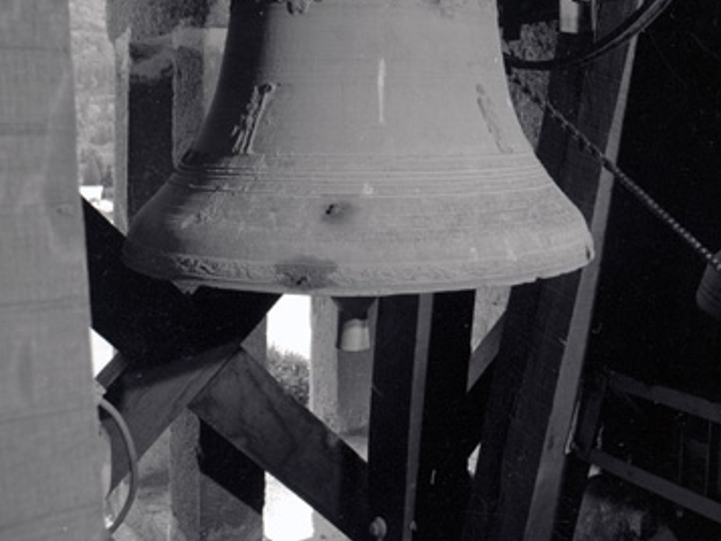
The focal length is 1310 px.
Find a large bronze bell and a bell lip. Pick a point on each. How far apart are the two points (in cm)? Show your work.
Large bronze bell: pixel (360, 103), depth ≈ 229.1 cm
Bell lip: pixel (360, 283), depth ≈ 210.8 cm
Difference across the image ≈ 29.4 cm
Depth difference = 229.1 − 210.8 = 18.3 cm
Straight-line distance = √(difference across the image² + depth difference²) = √(29.4² + 18.3²) = 34.6 cm
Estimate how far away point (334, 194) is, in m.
2.194
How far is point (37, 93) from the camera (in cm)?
181.4
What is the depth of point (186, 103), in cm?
349.3
